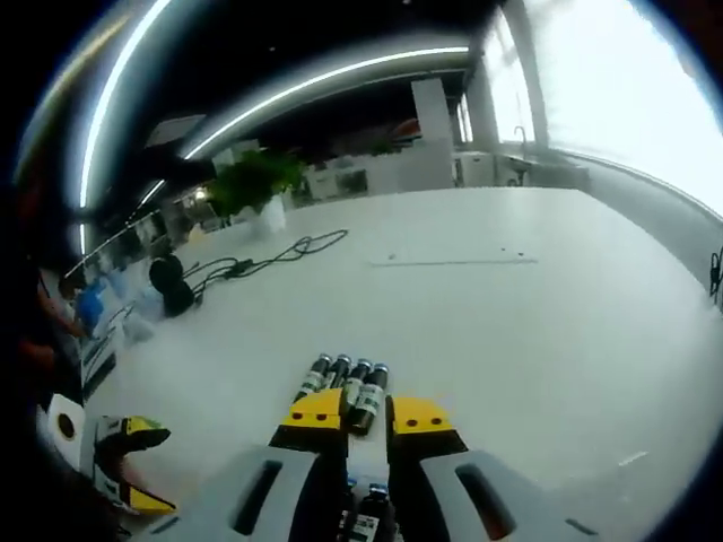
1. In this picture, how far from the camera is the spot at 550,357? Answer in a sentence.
Its depth is about 7.0 inches.
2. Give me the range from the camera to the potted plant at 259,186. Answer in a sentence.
The potted plant at 259,186 sits about 25.5 inches away.
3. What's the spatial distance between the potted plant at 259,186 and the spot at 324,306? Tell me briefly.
Around 21.1 inches, point to point.
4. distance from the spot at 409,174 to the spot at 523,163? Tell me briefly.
Best guess: 39.9 inches.
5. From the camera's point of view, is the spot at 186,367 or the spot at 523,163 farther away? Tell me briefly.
The spot at 523,163, I'd say.
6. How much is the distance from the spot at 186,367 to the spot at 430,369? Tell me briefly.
approx 13.5 inches
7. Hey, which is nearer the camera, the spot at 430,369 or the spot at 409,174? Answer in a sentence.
That's the spot at 430,369.
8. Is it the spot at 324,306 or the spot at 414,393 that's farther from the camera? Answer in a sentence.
The spot at 324,306 is further away.
